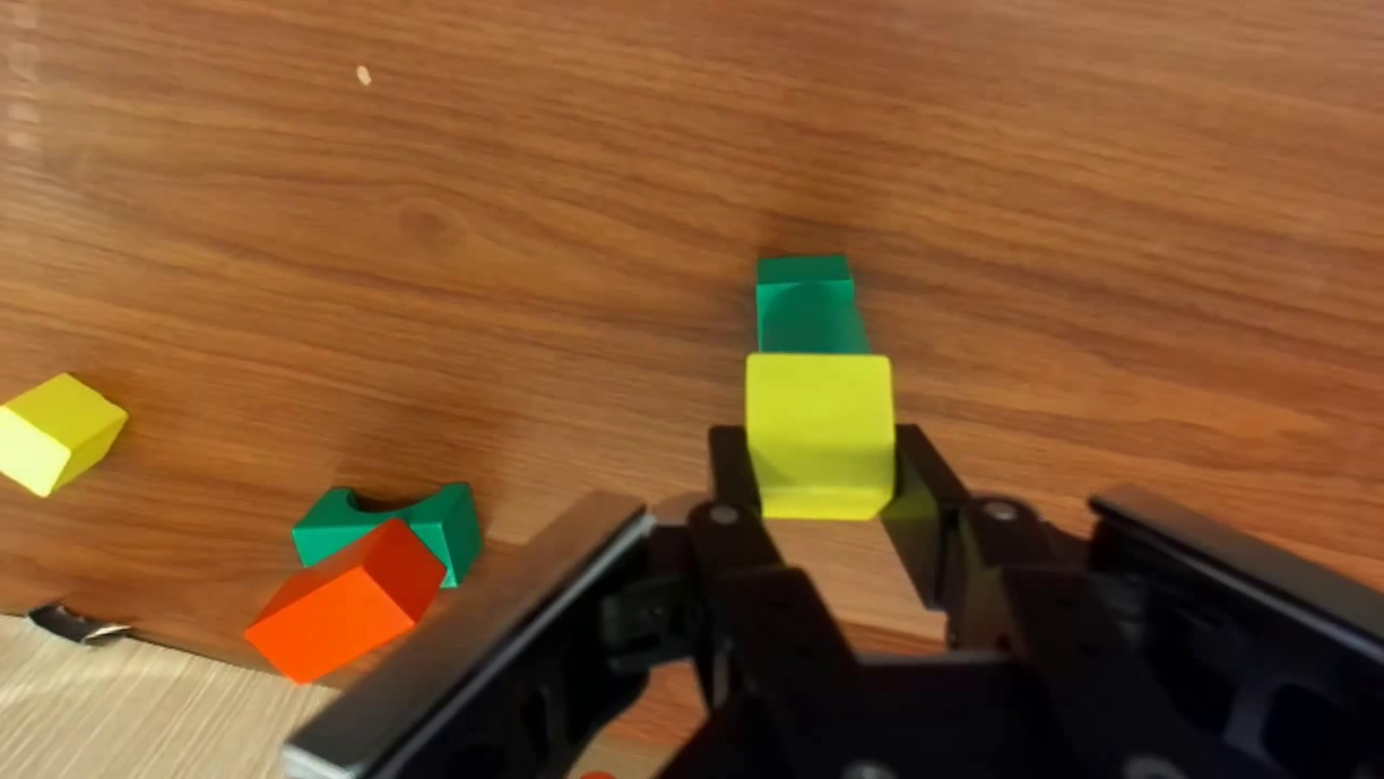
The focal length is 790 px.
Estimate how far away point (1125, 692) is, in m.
0.080
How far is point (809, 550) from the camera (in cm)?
32.4
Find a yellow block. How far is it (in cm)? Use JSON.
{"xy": [821, 433], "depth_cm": 16.1}
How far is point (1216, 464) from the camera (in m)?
0.292
